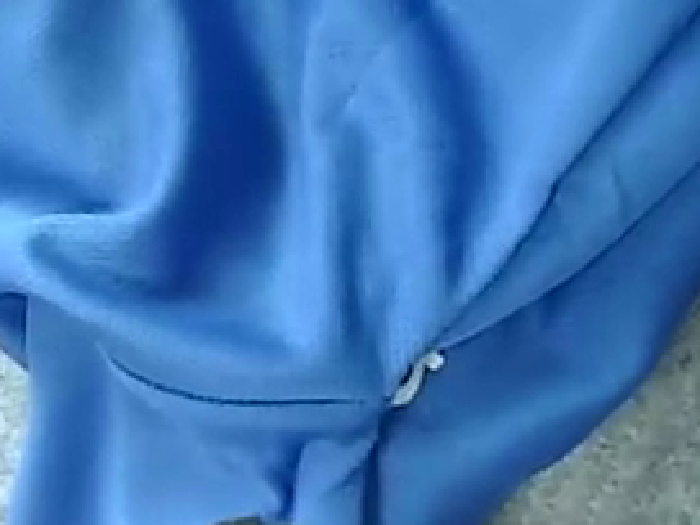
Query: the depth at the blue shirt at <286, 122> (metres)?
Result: 0.194 m
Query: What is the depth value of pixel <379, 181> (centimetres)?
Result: 18.4 cm
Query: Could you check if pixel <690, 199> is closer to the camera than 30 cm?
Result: Yes
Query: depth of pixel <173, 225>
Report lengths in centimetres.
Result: 17.8 cm
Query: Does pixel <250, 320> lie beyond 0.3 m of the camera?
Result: No
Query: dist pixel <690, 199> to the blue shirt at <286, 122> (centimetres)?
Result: 6.6 cm
